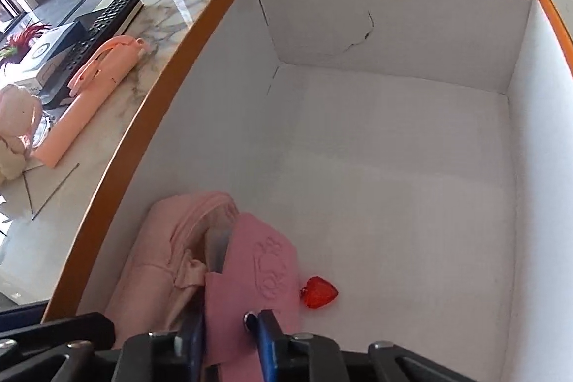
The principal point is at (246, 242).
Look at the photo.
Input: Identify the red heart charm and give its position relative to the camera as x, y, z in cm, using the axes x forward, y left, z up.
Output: (21.0, -5.0, -3.6)
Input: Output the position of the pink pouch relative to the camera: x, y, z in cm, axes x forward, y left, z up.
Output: (15.7, 3.2, -1.5)
